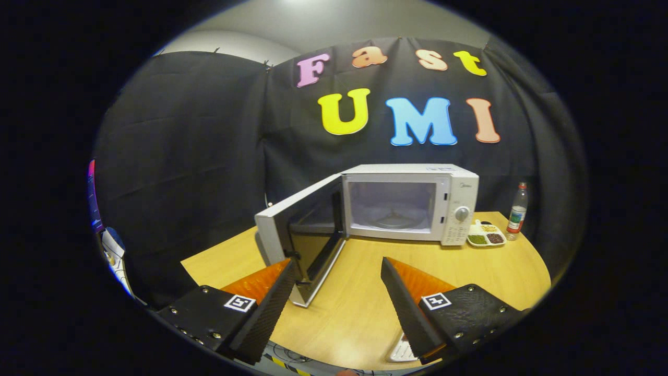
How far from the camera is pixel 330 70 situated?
81.1cm

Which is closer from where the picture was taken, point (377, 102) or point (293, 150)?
point (377, 102)

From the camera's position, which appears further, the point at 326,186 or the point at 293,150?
the point at 293,150

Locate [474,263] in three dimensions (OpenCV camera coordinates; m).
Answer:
(0.348, 0.203, 0.298)

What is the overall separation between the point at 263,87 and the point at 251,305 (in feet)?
4.590

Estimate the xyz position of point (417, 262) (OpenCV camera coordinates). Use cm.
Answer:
(20.4, 20.0, 37.6)

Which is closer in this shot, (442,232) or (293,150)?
(442,232)

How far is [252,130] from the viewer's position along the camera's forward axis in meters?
0.945

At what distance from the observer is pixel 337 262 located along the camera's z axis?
1.410ft

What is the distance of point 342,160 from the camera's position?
921mm

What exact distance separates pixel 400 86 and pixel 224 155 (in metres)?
1.069

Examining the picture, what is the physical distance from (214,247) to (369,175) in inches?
25.15

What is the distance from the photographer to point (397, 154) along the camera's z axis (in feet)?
2.644

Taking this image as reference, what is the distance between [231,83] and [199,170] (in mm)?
678

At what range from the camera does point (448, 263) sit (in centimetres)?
33.9

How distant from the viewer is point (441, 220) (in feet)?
1.332

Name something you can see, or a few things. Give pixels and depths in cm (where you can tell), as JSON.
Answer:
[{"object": "white microwave", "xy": [412, 203]}, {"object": "wooden table", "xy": [365, 282], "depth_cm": 33.9}, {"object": "red cap", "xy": [523, 186]}]

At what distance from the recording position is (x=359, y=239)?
20.74 inches
